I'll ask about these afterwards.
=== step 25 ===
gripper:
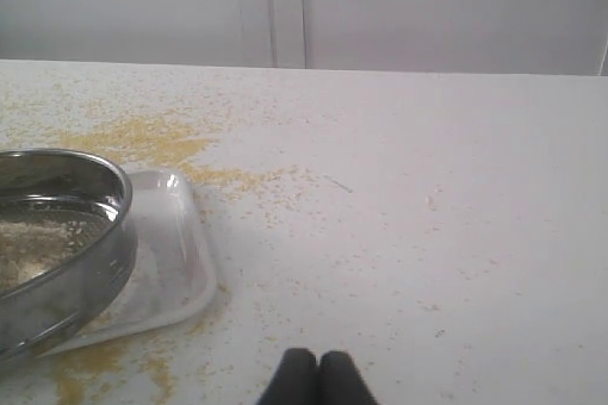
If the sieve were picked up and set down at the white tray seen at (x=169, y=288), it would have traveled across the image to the right.
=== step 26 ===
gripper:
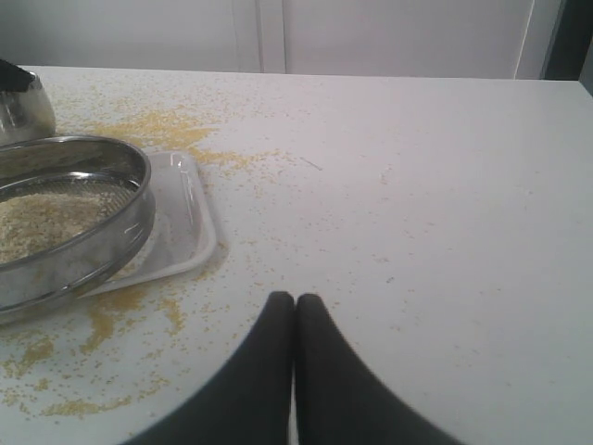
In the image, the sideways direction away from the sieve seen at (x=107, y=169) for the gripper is right.
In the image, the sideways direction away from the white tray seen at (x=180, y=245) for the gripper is right.
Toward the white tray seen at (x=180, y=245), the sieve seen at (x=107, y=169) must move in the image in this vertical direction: down.
